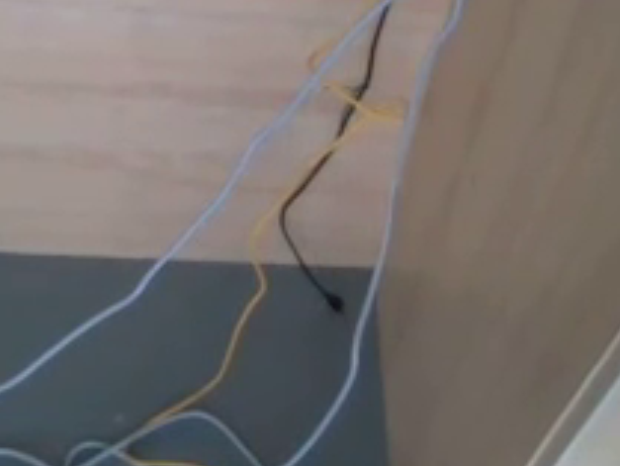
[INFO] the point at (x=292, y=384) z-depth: 1.24 metres.
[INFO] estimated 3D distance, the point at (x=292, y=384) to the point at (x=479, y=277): 0.44 metres.
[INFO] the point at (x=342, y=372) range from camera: 1.26 metres.
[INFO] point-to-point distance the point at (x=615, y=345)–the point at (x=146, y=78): 0.65 metres.
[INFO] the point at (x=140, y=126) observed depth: 1.13 metres.
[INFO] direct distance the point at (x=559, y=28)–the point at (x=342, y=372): 0.66 metres.
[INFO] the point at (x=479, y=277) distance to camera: 0.86 metres.
